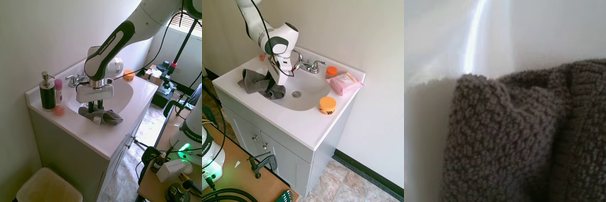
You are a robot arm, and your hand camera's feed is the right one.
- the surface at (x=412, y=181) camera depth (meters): 0.140
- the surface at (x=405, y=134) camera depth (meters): 0.140
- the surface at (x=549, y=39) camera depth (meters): 0.163
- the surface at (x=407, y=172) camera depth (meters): 0.139
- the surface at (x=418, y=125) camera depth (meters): 0.141
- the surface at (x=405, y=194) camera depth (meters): 0.138
